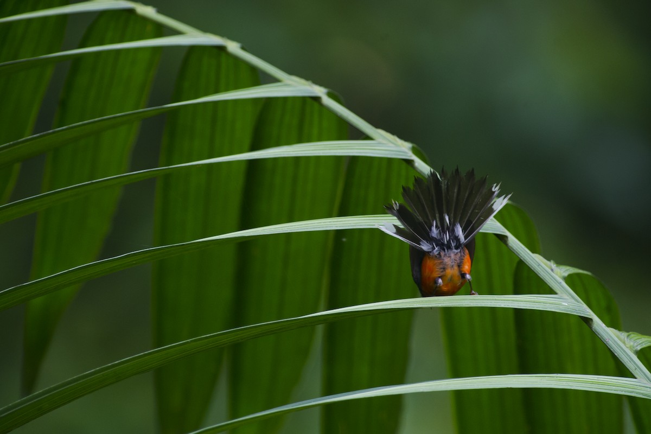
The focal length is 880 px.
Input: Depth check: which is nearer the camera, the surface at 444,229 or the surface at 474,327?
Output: surface at 444,229
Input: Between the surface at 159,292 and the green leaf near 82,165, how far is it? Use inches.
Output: 4.7
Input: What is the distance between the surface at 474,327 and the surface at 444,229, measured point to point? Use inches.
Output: 5.4
